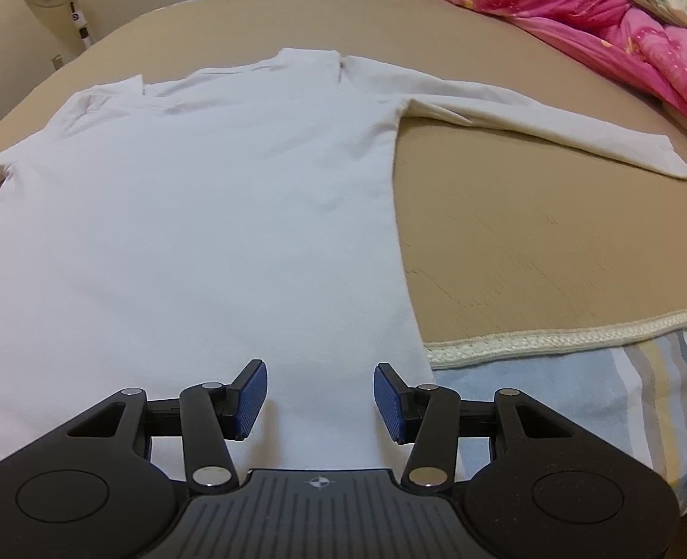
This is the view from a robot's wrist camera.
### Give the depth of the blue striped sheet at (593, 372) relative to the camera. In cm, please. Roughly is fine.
20

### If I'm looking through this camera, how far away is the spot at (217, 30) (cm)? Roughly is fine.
68

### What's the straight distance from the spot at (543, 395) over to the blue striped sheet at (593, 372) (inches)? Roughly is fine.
2

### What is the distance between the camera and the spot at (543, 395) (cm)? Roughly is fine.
19

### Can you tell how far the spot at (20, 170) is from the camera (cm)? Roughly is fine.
32

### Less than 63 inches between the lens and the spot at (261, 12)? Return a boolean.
True

